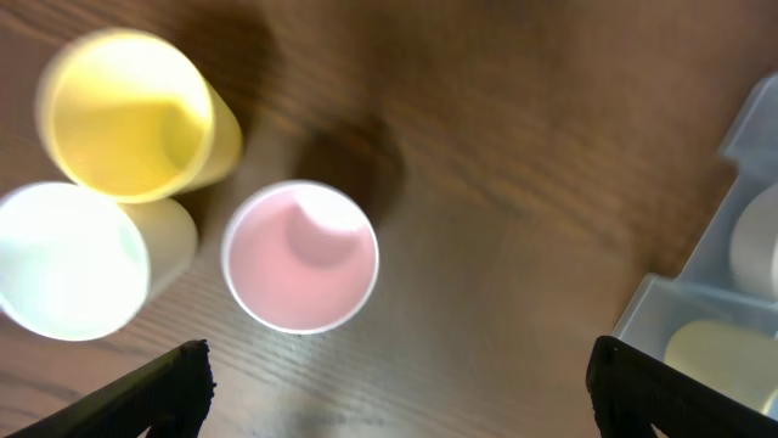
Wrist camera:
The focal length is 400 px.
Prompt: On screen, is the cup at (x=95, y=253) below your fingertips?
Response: no

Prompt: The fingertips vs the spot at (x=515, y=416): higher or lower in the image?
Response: higher

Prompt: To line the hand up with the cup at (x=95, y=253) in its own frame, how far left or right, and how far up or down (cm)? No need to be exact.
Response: left by 16 cm / down by 4 cm

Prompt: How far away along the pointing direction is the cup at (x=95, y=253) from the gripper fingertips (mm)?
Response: roughly 107 mm

